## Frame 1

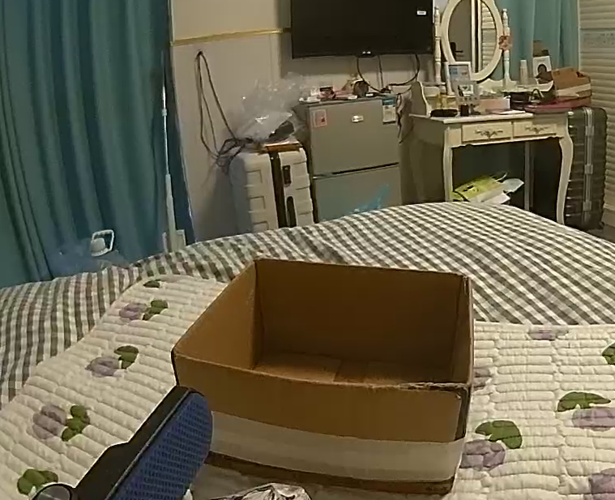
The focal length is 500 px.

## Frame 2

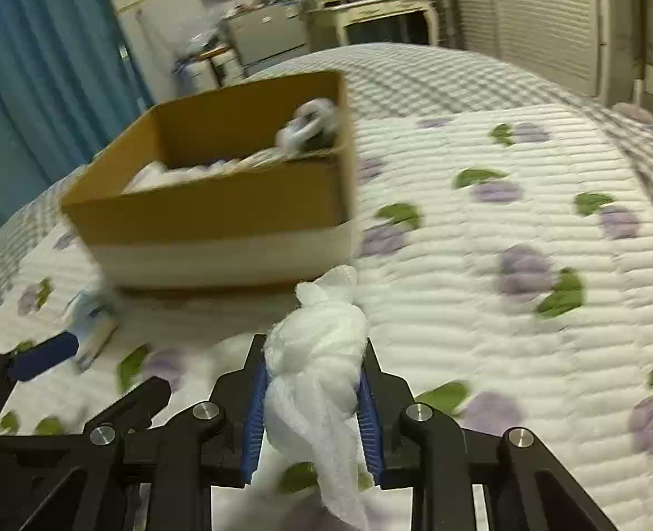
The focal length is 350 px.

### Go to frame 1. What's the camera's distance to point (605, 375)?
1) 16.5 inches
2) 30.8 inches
1)

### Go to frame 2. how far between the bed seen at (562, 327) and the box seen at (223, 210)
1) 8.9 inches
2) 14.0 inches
1)

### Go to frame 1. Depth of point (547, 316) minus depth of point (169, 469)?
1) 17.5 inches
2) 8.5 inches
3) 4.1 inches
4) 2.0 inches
1)

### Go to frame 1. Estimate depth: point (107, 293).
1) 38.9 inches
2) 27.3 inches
2)

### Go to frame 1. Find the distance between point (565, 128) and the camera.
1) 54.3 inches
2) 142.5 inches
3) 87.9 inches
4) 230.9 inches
3)

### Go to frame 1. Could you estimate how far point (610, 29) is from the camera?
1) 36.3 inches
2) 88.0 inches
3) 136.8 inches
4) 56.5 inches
2)

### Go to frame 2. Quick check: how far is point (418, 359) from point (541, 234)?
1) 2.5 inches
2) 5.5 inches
2)

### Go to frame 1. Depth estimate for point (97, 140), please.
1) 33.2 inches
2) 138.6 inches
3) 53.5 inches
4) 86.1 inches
4)

